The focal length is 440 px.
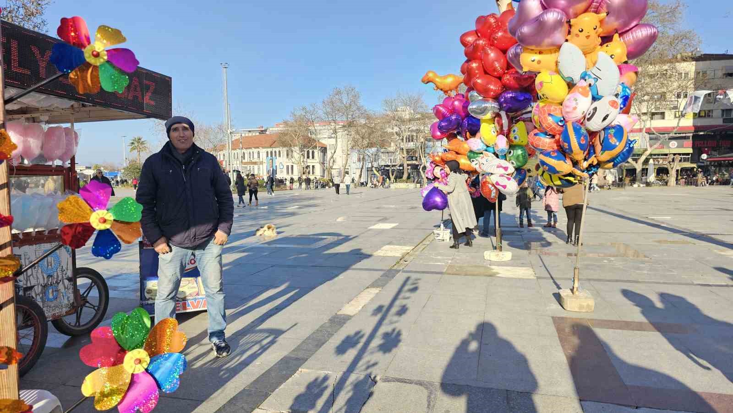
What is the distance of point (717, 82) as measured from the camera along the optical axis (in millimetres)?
49219

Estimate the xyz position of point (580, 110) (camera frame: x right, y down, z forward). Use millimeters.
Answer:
(2230, -996, 4590)

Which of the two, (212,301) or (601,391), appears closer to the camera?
(601,391)

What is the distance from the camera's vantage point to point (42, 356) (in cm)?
379

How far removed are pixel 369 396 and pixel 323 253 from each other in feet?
17.6

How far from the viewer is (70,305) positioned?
4031 mm

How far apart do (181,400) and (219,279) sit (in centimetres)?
98

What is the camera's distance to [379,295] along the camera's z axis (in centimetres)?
545

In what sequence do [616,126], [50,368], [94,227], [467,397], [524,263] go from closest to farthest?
[94,227], [467,397], [50,368], [616,126], [524,263]

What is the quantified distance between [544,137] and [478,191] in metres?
3.78

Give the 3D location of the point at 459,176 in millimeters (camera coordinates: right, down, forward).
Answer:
(1771, -561, 8359)

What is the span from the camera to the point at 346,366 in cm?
350

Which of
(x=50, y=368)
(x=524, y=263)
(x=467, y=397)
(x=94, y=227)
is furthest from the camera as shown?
(x=524, y=263)

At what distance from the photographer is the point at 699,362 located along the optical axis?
3.47 metres

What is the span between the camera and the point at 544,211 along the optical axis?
16688 millimetres

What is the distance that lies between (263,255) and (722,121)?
61555 mm

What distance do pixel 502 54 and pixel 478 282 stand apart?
11.9 feet

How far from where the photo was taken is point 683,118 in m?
52.0

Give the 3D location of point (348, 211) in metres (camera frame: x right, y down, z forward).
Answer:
(-0.69, 0.21, 17.25)

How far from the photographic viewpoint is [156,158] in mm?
3484

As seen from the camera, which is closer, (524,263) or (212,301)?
(212,301)

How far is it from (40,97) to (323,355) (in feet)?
9.84
